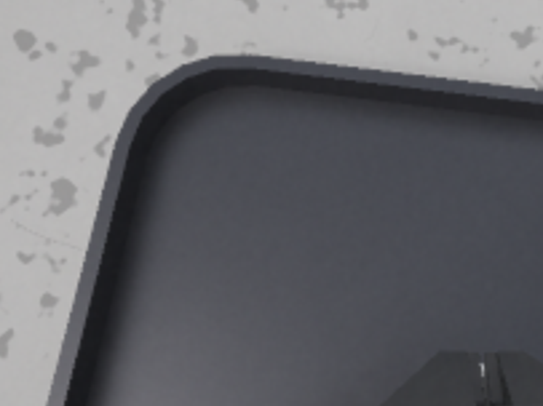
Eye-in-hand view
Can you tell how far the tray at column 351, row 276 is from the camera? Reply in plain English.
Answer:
Depth: 19.6 cm.
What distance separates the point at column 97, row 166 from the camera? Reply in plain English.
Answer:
22.5 cm from the camera.
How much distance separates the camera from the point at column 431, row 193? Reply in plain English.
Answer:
Estimated at 19.8 cm.
